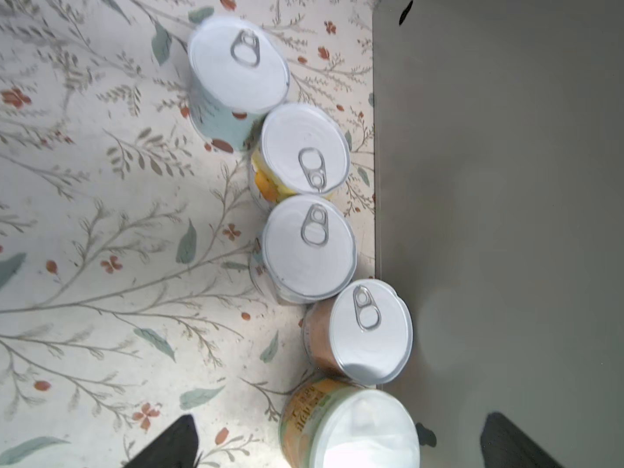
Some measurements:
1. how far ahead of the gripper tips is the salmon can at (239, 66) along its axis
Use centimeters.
20.1 cm
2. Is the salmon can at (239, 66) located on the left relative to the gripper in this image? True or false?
True
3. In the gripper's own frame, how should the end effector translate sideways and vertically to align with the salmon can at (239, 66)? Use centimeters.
Left 7.3 cm / up 11.2 cm
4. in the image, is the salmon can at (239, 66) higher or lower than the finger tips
Higher
